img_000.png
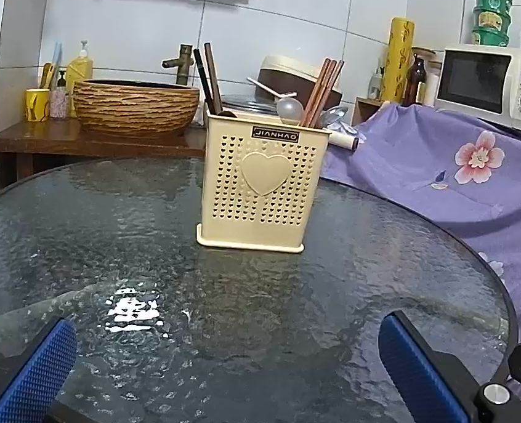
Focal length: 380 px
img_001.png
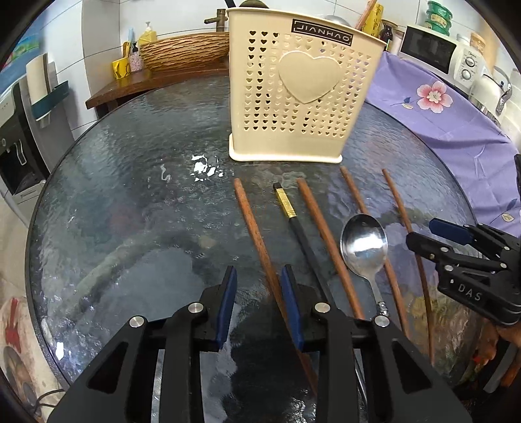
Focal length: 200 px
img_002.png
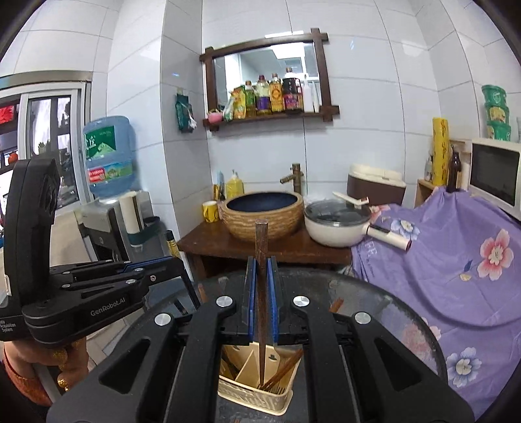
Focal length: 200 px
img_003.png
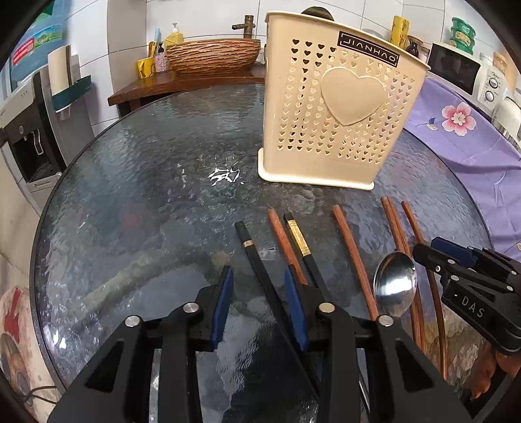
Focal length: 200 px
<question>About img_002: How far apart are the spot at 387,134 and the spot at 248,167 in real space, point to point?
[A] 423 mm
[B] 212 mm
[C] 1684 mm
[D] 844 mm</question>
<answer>D</answer>
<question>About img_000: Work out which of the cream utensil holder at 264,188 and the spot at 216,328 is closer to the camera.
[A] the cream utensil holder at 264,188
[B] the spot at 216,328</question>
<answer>B</answer>
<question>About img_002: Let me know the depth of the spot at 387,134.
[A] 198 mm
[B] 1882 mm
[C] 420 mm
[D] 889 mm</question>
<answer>D</answer>
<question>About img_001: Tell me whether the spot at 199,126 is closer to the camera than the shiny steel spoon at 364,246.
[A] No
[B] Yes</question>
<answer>A</answer>
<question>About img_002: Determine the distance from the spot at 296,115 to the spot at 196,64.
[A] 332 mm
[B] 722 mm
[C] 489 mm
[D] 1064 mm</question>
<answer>B</answer>
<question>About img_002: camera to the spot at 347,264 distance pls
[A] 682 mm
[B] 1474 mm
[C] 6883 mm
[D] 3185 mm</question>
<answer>A</answer>
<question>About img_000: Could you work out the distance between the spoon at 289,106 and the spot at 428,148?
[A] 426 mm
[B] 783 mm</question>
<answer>B</answer>
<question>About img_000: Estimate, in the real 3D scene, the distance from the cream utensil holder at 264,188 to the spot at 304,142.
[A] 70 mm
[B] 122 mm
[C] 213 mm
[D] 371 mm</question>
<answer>A</answer>
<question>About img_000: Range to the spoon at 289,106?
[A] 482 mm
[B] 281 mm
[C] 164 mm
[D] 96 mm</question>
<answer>A</answer>
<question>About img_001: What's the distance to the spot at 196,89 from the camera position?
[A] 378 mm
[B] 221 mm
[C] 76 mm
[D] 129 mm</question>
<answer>A</answer>
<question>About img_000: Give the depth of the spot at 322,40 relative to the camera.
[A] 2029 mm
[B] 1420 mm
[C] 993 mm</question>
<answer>B</answer>
